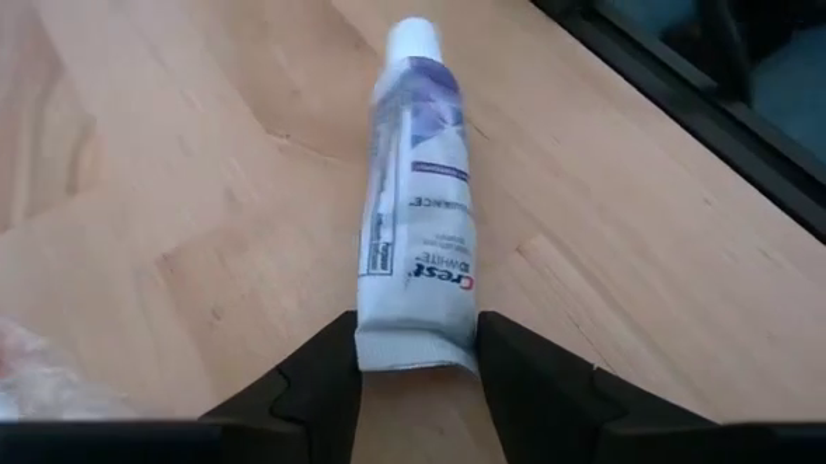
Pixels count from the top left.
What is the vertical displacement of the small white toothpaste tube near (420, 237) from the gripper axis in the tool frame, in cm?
up by 2.6cm
